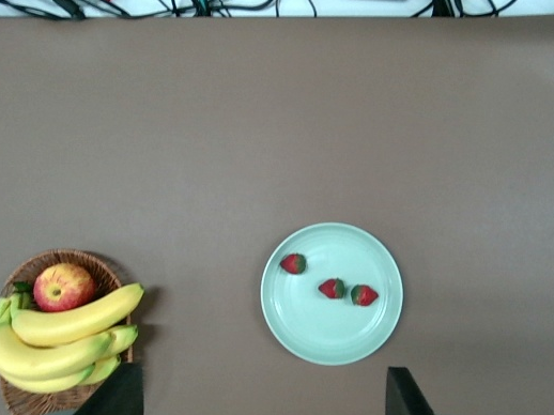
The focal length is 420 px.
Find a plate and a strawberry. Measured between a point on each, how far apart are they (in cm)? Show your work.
Plate: pixel (326, 331), depth ~ 60.0 cm
Strawberry: pixel (332, 288), depth ~ 58.0 cm
Difference across the image ~ 6.5 cm
Depth difference = 60.0 - 58.0 = 2.0 cm
Straight-line distance = sqrt(difference across the image**2 + depth difference**2) = sqrt(6.5**2 + 2.0**2) = 6.8 cm
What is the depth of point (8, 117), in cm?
65.6
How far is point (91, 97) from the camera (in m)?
0.65
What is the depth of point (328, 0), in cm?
64.0
